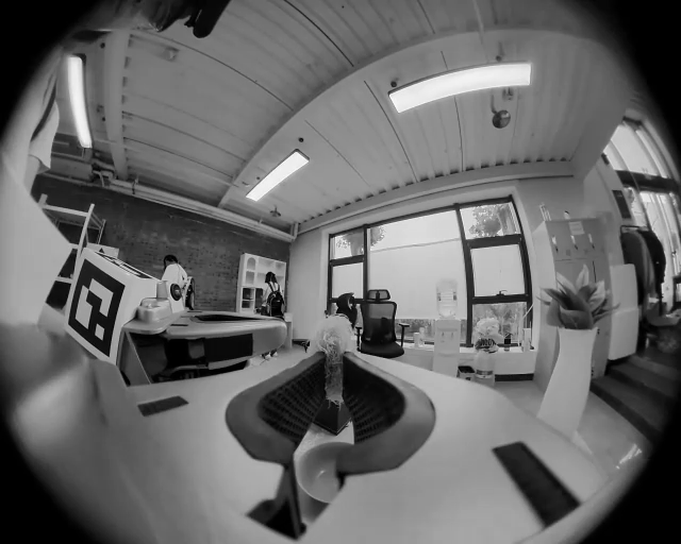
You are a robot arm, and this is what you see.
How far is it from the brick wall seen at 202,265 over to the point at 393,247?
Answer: 352 cm.
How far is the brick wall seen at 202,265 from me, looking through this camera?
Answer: 246 cm.
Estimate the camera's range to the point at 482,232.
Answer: 192 cm.
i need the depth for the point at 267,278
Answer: 303 cm.
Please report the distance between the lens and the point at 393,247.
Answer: 281 cm.
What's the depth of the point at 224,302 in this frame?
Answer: 274 cm.
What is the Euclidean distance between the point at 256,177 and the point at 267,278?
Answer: 185 cm.
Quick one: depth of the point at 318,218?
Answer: 345 cm.
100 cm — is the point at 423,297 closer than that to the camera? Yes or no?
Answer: No.
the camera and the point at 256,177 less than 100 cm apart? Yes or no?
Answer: No.
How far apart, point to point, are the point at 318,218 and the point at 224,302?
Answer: 262 cm.
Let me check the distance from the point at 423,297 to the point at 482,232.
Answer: 138 cm.
